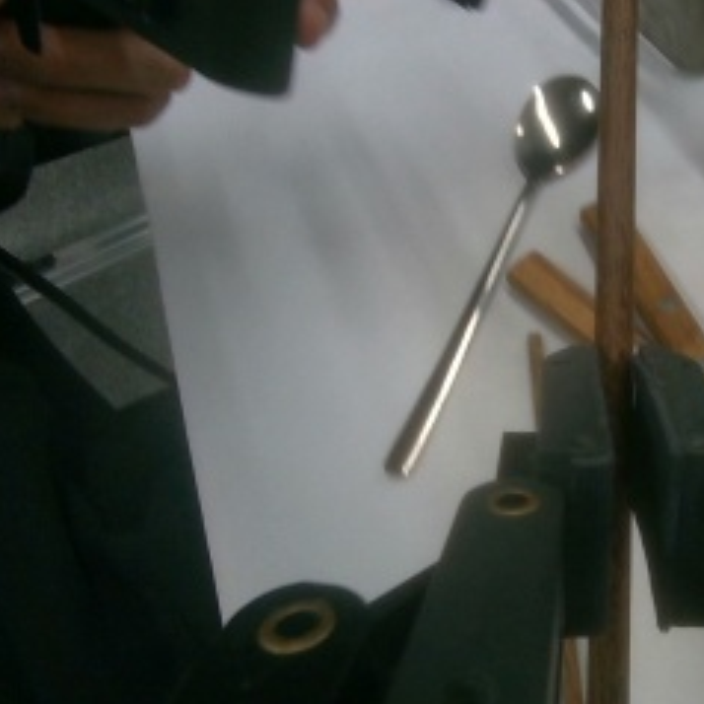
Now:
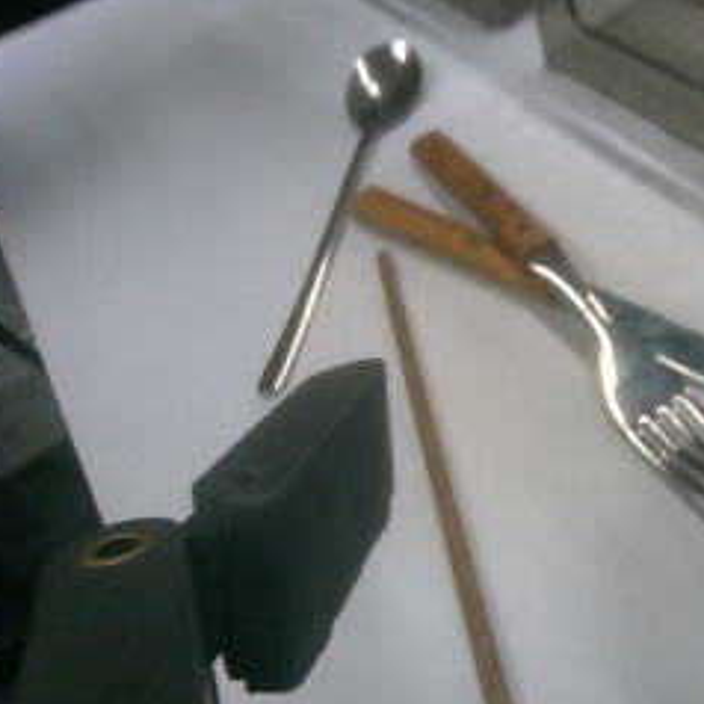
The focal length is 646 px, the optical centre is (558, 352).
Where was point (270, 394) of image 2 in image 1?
[398, 477]
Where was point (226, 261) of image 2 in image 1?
[368, 298]
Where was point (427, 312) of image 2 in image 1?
hidden
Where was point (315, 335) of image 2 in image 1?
[451, 415]
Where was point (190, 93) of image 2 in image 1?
[353, 81]
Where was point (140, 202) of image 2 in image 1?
[289, 204]
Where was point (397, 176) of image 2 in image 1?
[563, 242]
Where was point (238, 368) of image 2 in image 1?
[364, 435]
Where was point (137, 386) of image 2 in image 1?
[264, 424]
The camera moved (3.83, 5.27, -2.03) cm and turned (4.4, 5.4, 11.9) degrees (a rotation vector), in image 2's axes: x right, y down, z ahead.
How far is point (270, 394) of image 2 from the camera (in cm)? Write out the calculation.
Match in image 1: (398, 477)
Lens distortion: small
Corrected for the turn = (398, 477) rotated by (-4.4, -5.4, -11.9) degrees = (364, 572)
Shift in y = 572 - 394 = 178 px
Pixels from centre = 572 - 352 = 220 px
Depth = (focal length * move down - pixels from centre * move ahead) / shift = (646 * 5.27 - 220 * (-2.03)) / 178 = (3404.42 - (-446.6)) / 178 = 3851.02 / 178 = 21.6 cm
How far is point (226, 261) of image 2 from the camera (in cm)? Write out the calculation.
Match in image 1: (368, 298)
Lens distortion: small
Corrected for the turn = (368, 298) rotated by (-4.4, -5.4, -11.9) degrees = (298, 394)
Shift in y = 394 - 261 = 133 px
Pixels from centre = 394 - 352 = 42 px
Depth = (focal length * move down - pixels from centre * move ahead) / shift = (646 * 5.27 - 42 * (-2.03)) / 133 = (3404.42 - (-85.26)) / 133 = 3489.68 / 133 = 26.2 cm
